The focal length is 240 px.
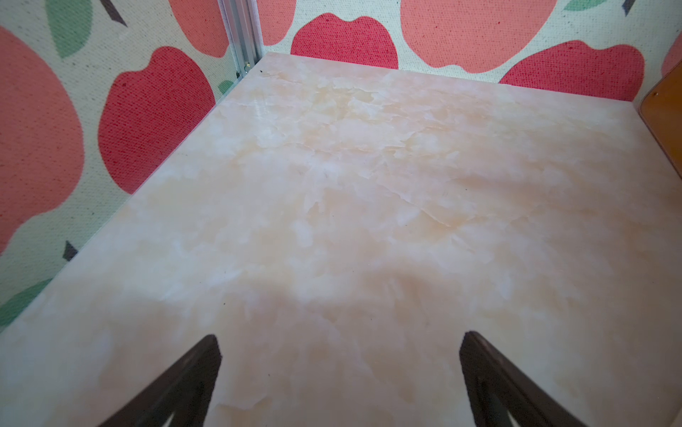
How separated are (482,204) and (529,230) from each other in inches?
1.51

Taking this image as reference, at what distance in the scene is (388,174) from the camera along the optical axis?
228 mm

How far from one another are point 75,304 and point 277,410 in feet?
0.478

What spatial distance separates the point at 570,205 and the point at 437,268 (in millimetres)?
147

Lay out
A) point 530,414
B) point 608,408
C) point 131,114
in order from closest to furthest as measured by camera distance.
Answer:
point 530,414
point 608,408
point 131,114

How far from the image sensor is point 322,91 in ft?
1.036

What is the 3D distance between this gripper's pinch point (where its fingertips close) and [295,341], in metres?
0.060

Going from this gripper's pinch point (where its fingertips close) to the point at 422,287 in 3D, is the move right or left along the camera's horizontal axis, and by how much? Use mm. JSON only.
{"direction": "right", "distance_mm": 59}

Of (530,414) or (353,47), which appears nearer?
(530,414)

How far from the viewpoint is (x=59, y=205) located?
20.5 cm

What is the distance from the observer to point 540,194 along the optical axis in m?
0.218

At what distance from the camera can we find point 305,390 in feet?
0.427

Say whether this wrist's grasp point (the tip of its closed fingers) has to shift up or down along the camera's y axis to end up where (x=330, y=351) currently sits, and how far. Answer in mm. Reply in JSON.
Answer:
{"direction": "down", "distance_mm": 28}

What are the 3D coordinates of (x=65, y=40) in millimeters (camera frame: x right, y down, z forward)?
(-215, -125, 189)

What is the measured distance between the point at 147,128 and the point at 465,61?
0.434m

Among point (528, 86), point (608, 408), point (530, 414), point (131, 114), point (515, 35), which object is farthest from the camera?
point (528, 86)

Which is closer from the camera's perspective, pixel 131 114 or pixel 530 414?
pixel 530 414

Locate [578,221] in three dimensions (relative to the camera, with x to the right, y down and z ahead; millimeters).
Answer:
(205, 9, 202)

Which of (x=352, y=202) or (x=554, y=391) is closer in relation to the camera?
(x=554, y=391)

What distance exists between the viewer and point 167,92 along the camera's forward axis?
28.8 cm

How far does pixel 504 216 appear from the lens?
7.99 inches

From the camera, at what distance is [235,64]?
0.408 meters

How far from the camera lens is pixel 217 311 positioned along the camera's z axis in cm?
15.3

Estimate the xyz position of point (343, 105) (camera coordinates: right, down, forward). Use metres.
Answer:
(0.008, -0.121, 0.297)

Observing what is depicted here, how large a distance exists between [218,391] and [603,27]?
0.532 m

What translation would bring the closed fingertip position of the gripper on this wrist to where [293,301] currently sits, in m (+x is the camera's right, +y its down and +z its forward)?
(-0.029, 0.006, 0.063)

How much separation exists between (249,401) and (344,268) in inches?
3.48
